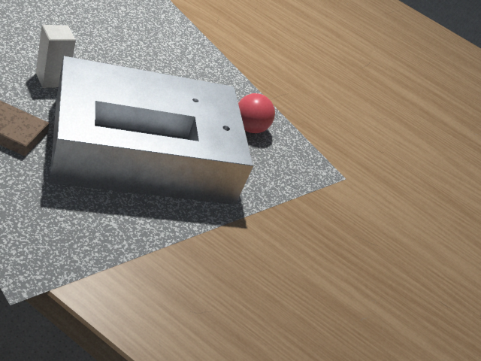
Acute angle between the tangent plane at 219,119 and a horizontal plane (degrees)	0 degrees
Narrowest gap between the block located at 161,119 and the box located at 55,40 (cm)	1.6 centimeters
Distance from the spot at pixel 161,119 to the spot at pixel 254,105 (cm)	10.8 centimeters
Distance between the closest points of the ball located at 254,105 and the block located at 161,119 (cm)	1.2 centimeters
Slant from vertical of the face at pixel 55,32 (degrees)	90 degrees
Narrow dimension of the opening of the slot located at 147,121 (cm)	3.3 centimeters
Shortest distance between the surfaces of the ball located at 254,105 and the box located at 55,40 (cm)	16.2 centimeters
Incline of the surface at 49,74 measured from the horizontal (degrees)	90 degrees
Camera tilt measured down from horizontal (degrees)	40 degrees
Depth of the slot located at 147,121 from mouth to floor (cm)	2.5 centimeters
